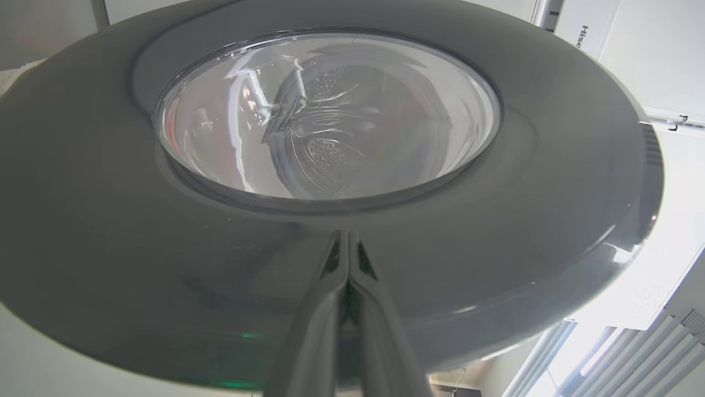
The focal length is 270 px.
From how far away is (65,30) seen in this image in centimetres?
39.8
